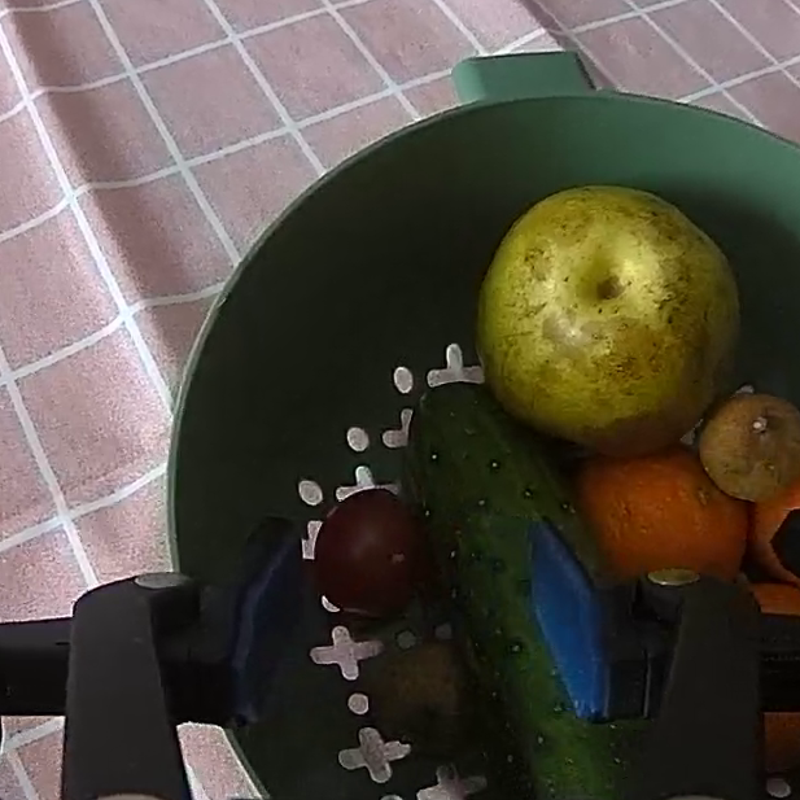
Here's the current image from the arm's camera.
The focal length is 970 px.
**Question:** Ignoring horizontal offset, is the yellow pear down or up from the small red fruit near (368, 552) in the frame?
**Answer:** up

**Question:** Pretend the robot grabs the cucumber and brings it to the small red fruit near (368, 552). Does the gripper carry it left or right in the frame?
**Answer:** left

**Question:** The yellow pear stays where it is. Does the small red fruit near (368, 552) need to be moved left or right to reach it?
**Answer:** right

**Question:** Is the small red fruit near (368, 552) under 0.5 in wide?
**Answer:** no

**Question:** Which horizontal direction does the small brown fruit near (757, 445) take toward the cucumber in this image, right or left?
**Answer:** left

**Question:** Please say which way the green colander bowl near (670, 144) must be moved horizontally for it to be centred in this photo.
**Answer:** left

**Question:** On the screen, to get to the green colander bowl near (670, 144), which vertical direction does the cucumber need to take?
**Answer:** up

